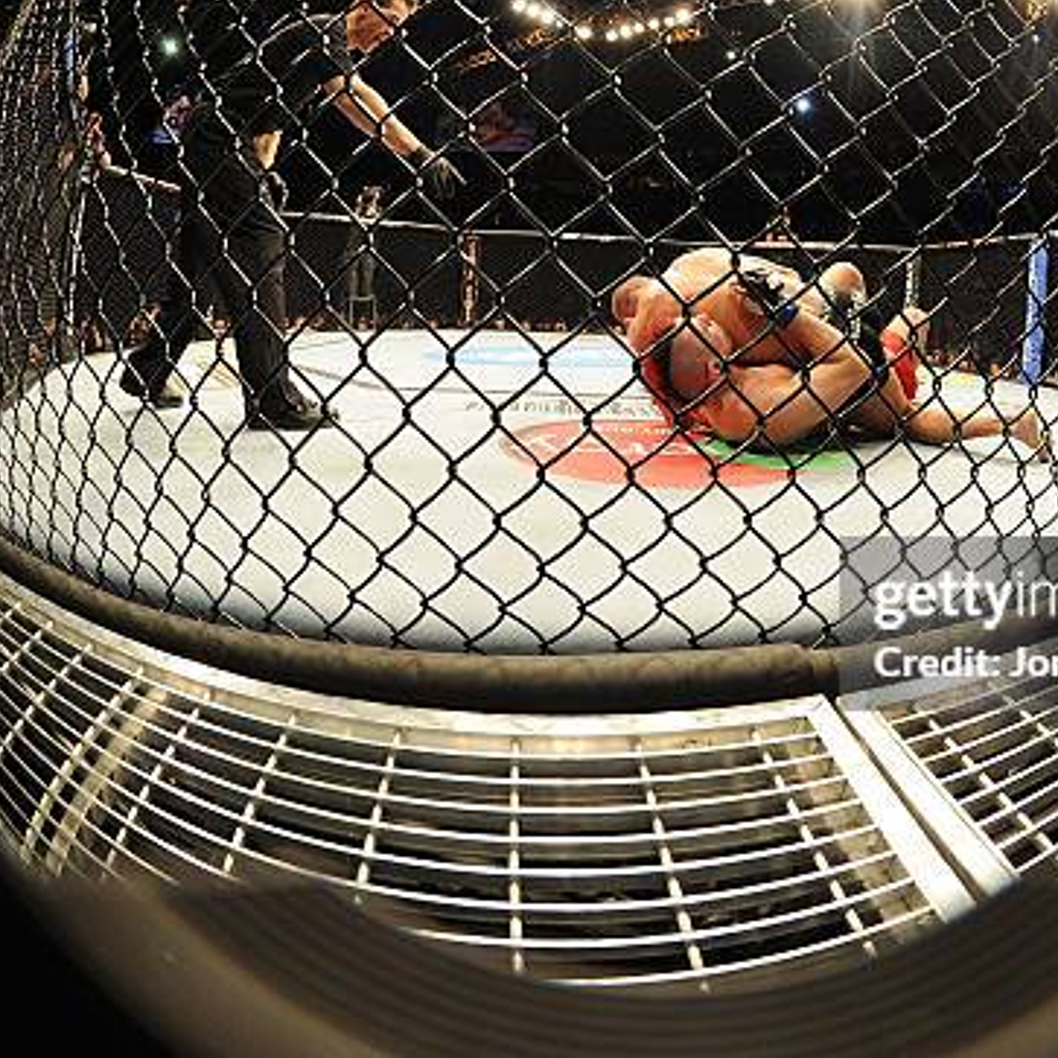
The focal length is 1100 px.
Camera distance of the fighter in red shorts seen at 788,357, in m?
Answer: Depth: 3.631 m.
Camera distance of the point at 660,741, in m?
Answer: Depth: 1.848 m.
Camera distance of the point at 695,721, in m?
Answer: Depth: 1.877 m.
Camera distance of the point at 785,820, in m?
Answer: Depth: 1.683 m.
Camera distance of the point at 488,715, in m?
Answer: Depth: 1.890 m.
